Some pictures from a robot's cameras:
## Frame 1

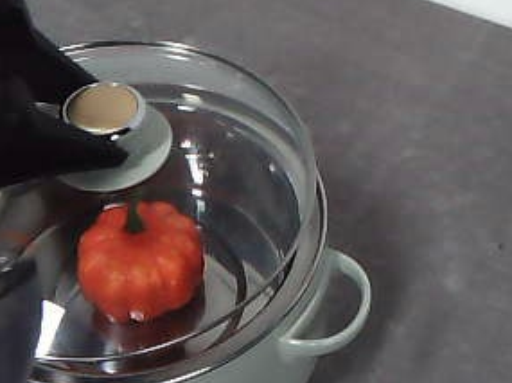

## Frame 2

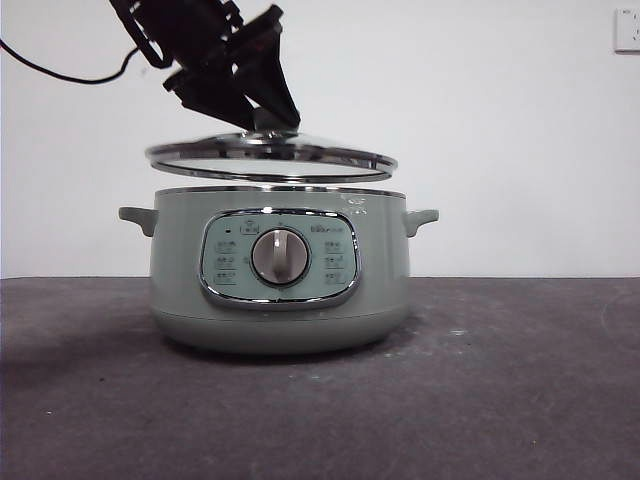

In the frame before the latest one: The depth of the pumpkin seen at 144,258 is 51.6 centimeters.
